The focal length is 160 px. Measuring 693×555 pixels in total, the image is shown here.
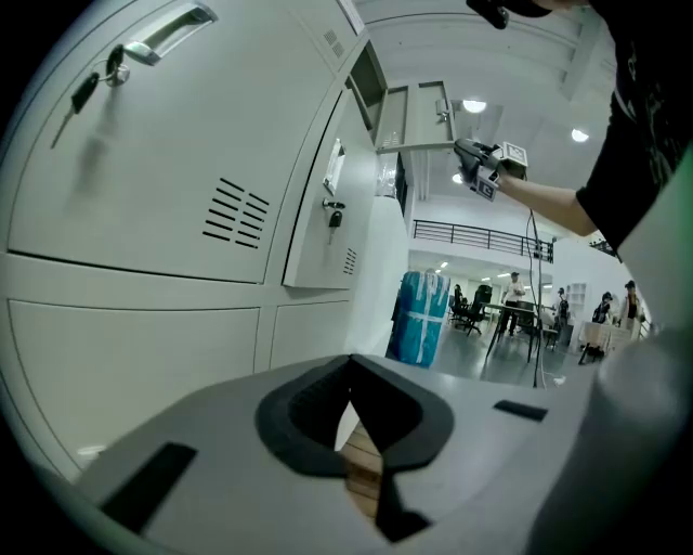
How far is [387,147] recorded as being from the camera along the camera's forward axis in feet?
1.480

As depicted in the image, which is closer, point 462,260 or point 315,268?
point 315,268

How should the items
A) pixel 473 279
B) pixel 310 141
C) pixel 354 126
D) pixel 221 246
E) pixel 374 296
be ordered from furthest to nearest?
pixel 473 279 → pixel 374 296 → pixel 354 126 → pixel 310 141 → pixel 221 246

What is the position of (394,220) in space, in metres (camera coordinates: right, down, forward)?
(0.162, -0.189, 0.536)

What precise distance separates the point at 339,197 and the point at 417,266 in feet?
19.254

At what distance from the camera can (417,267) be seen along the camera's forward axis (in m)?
5.608

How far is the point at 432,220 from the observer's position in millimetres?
5329

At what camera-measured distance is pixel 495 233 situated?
4.194 meters

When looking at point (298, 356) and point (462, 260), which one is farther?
point (462, 260)

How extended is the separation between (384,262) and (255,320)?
16.41 inches

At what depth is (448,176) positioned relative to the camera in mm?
4361

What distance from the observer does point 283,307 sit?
0.776ft

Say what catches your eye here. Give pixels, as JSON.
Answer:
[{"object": "closed lockers", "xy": [162, 163]}]

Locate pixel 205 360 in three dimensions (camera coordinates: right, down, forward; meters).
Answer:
(-0.155, 0.093, 0.132)

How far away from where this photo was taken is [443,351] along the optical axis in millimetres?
1922

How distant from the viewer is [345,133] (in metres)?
0.285

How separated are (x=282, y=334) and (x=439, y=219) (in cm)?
634.9

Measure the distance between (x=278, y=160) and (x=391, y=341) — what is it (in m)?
1.987
